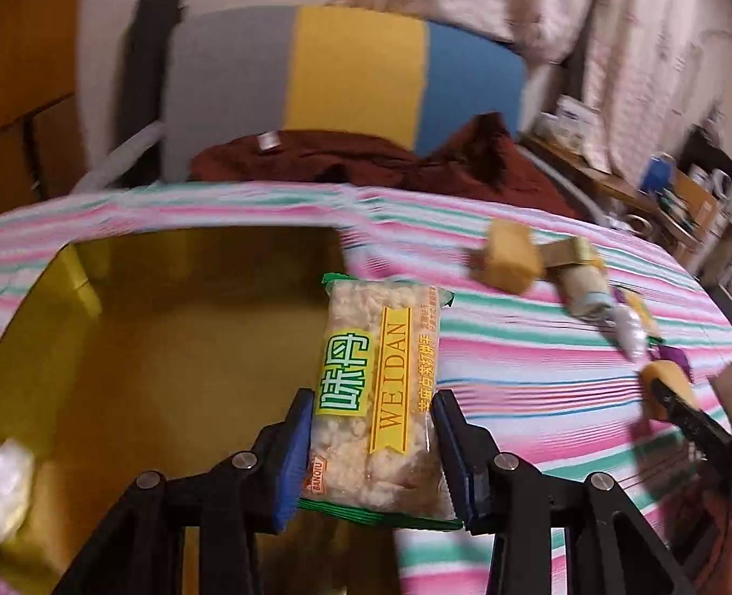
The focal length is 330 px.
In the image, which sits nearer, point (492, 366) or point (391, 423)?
point (391, 423)

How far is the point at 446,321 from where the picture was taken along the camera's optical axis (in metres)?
0.27

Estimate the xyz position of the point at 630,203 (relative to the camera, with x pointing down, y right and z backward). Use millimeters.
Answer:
(-367, 987, -908)

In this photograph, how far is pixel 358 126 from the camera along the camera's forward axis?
2.791ft

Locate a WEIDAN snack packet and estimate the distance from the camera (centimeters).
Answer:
(378, 392), 10.4 centimeters

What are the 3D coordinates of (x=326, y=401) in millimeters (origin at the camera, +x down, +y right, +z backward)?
(34, -13, -104)

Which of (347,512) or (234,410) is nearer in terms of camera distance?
(347,512)

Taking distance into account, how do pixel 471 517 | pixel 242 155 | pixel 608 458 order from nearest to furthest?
pixel 471 517 → pixel 608 458 → pixel 242 155

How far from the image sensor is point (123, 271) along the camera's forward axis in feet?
0.81

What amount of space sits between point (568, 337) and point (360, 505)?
292 millimetres

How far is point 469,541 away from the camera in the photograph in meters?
0.14

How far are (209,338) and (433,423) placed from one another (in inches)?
7.44

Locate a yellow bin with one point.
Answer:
(105, 342)

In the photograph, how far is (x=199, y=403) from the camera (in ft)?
0.61

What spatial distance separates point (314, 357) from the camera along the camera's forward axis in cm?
23.0

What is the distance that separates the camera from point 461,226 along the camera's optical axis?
0.41m

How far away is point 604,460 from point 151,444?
0.32 meters

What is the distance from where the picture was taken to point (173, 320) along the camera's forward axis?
23.2 cm

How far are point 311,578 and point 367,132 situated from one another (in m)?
0.96
